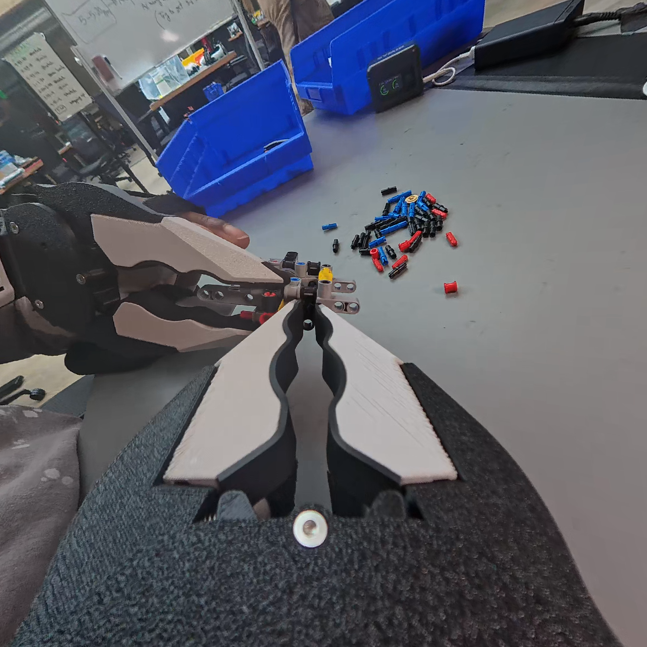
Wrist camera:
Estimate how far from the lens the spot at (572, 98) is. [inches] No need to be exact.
12 inches
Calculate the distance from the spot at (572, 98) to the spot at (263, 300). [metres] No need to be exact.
0.38 metres
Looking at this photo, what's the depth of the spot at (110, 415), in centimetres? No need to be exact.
27 centimetres
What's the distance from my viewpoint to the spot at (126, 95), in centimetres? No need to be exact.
215 centimetres
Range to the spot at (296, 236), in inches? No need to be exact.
14 inches
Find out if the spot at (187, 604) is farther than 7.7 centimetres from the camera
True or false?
false
